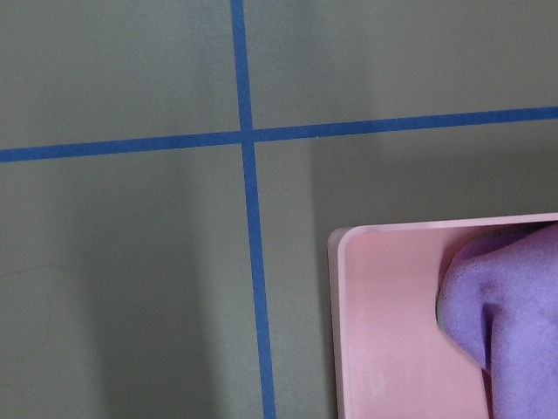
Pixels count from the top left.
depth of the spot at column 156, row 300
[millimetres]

The camera is 325mm from the spot at column 156, row 300.

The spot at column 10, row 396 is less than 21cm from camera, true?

no

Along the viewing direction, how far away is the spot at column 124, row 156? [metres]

It's roughly 0.32m from the lens.

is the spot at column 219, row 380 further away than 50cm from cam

no

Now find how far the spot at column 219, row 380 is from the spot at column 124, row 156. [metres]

I get 0.20m.

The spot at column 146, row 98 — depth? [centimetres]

Around 32cm.

